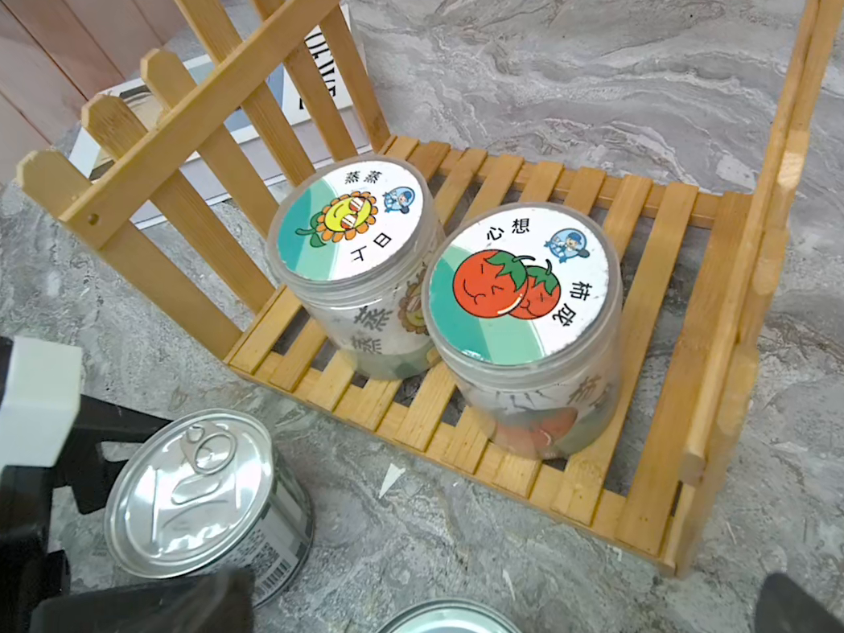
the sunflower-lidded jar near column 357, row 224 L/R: left
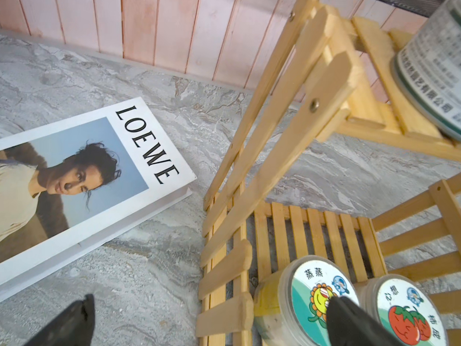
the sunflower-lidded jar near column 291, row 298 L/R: right
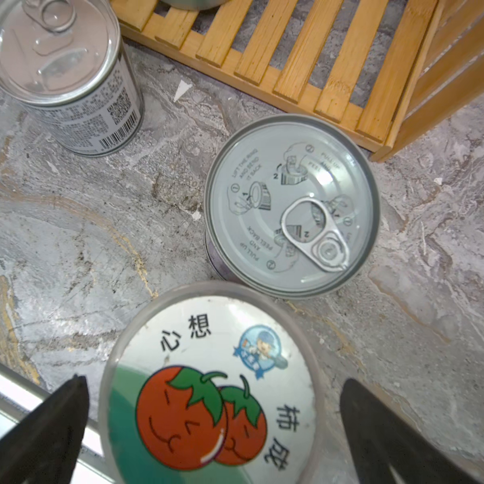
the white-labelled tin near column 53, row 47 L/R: left
